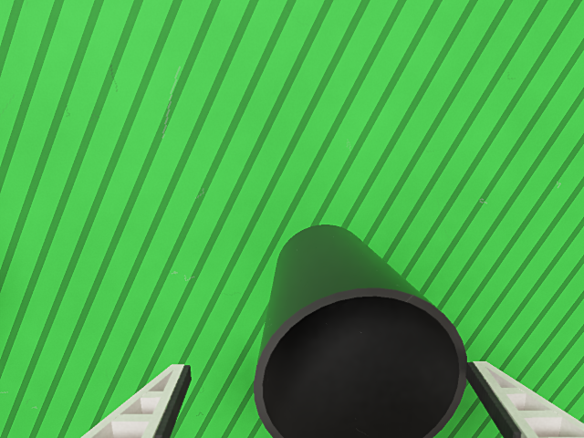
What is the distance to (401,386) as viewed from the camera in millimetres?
177

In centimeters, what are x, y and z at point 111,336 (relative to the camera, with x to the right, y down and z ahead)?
(-10.0, 6.5, 24.0)

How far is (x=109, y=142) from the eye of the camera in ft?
0.679

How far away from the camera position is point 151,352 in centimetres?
24.5

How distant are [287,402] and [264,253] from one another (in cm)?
8.4

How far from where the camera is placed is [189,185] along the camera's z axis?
0.710 feet

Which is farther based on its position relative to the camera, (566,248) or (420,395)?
(566,248)

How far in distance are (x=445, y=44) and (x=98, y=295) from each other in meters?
0.217

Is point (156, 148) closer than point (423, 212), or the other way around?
point (156, 148)

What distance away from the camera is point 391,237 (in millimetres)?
233

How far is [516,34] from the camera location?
0.205 meters

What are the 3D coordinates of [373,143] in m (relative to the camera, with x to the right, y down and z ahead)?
(0.041, -0.038, 0.217)

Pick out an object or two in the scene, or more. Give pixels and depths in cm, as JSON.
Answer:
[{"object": "cup", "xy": [353, 347], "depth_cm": 20.9}]

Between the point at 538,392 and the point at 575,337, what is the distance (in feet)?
0.142

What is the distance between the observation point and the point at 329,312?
237 millimetres

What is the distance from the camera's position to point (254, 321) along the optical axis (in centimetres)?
24.3

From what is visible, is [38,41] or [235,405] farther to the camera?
[235,405]

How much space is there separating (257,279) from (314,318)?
3.7cm
